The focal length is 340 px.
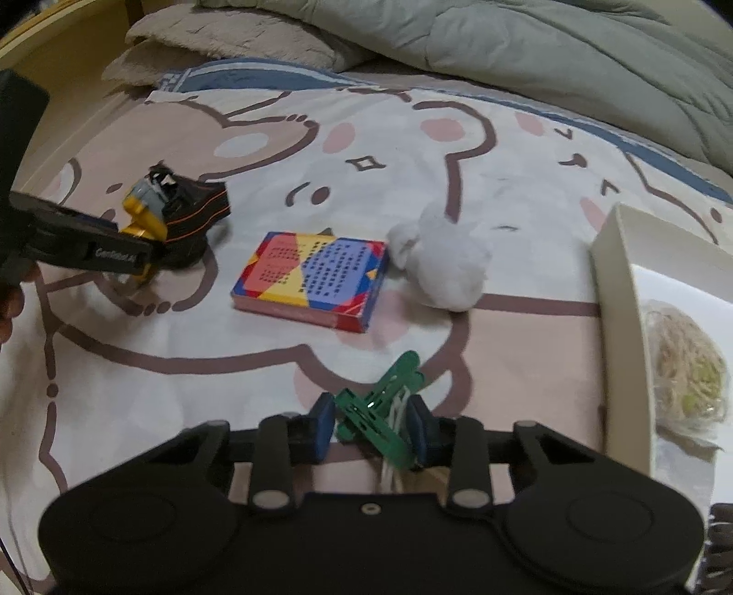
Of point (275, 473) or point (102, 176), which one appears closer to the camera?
point (275, 473)

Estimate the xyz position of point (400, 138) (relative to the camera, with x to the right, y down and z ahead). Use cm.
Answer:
(2.6, -17.7, 30.2)

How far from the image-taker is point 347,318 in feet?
0.627

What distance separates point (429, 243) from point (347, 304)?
0.056 metres

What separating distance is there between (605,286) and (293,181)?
0.883ft

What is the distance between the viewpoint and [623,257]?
6.76 inches

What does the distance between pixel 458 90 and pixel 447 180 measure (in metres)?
0.285

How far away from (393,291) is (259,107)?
1.096 ft

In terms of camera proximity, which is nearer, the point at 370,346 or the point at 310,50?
the point at 370,346

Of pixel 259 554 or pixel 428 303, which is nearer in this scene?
pixel 259 554

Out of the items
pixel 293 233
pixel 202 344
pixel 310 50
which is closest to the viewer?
pixel 202 344

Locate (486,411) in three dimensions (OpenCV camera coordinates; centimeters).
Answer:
(6.0, 4.9, 17.1)

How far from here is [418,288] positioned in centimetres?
19.2

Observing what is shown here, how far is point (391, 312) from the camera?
20.5cm

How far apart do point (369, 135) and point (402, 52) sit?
10.76 inches

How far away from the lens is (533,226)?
0.245 metres

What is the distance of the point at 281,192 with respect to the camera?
0.280 meters

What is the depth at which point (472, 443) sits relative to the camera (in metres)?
0.078

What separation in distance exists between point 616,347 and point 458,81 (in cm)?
49.0

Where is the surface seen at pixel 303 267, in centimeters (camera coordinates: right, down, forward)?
(-4.4, -3.3, 21.2)

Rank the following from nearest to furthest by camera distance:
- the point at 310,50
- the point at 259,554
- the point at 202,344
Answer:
the point at 259,554 → the point at 202,344 → the point at 310,50

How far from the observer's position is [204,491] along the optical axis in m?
0.054

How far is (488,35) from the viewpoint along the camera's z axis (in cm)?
37.6
